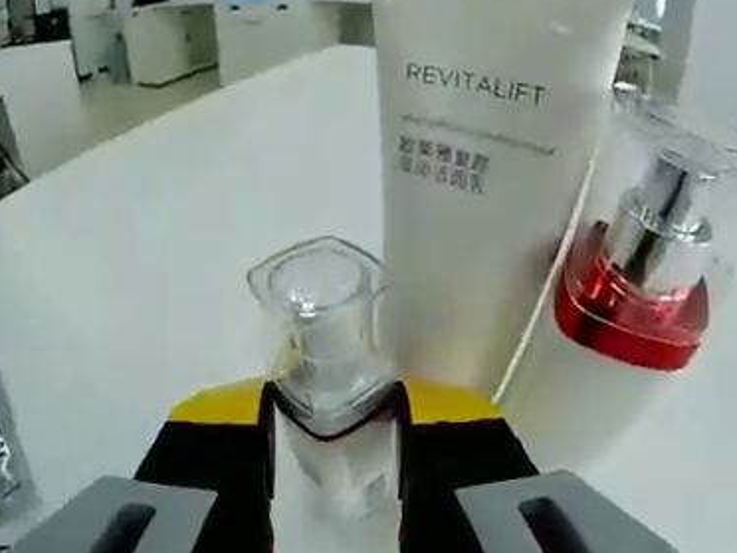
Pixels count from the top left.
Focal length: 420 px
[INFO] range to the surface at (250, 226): 31.6 cm.
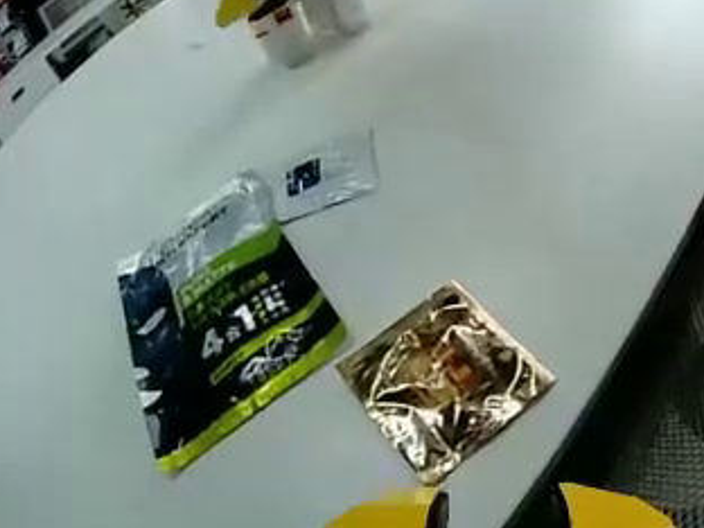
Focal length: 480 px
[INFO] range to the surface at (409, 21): 37.8 cm.
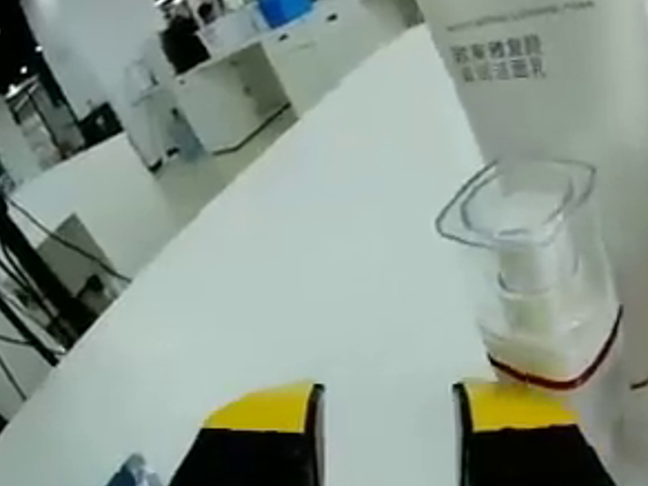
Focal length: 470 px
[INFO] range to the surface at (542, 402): 9.2 cm.
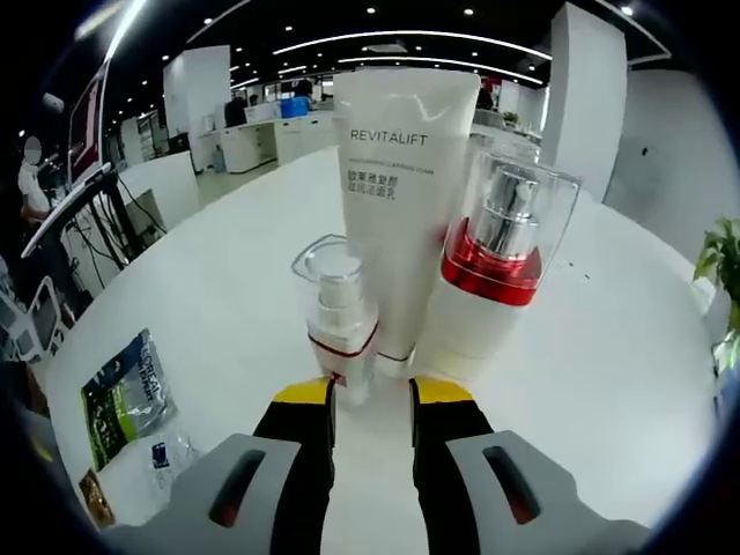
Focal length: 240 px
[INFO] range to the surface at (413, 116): 7.2 cm.
